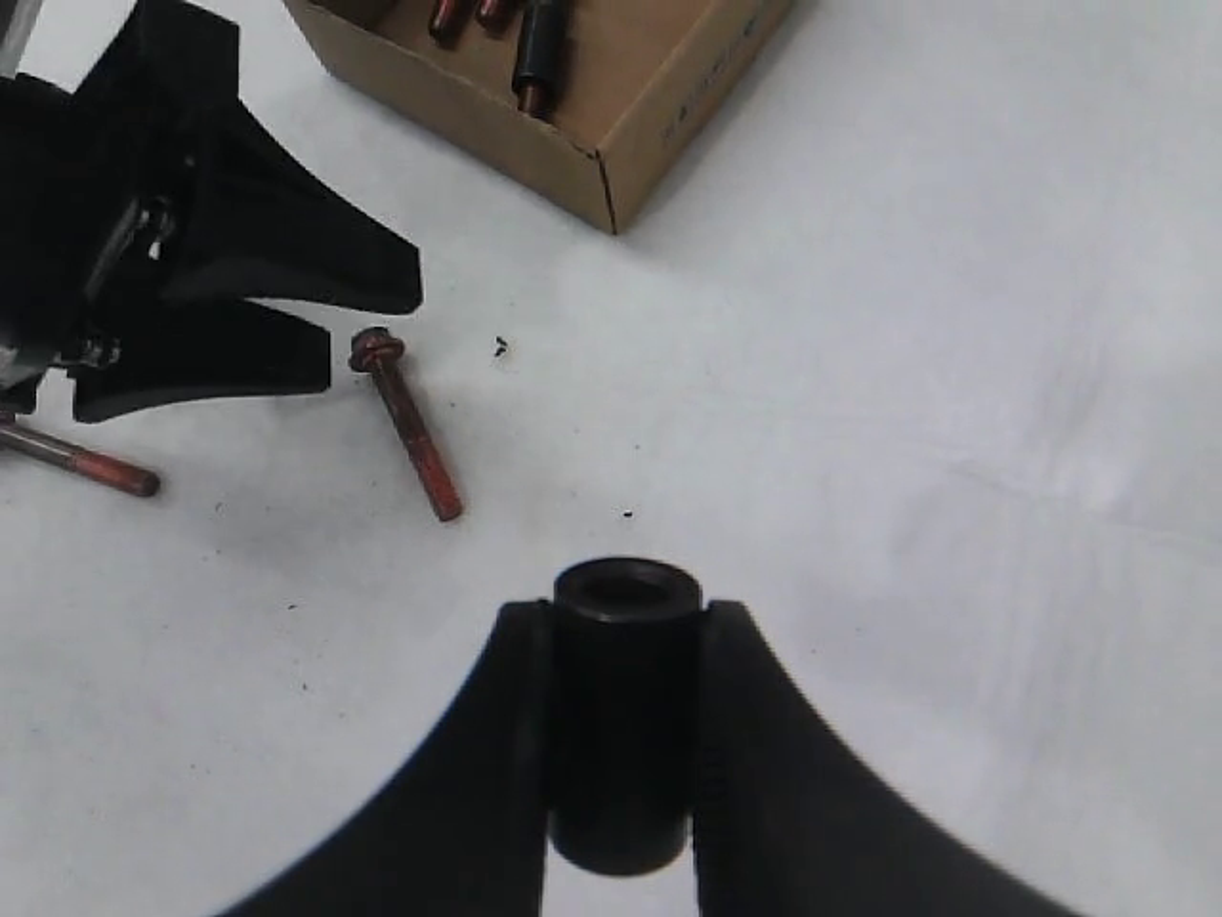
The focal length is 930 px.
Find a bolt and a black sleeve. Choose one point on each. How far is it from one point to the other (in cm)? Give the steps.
Bolt: pixel (407, 423), depth ≈ 33.3 cm
Black sleeve: pixel (629, 717), depth ≈ 10.5 cm
Offset in the image plane ≈ 8.3 cm
Depth offset = 33.3 - 10.5 = 22.8 cm
Distance = √(offset in the image plane² + depth offset²) = √(8.3² + 22.8²) = 24.3 cm
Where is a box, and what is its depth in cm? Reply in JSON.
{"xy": [659, 113], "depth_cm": 32.4}
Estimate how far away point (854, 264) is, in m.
0.344
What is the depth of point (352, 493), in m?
0.334
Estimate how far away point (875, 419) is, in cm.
32.5
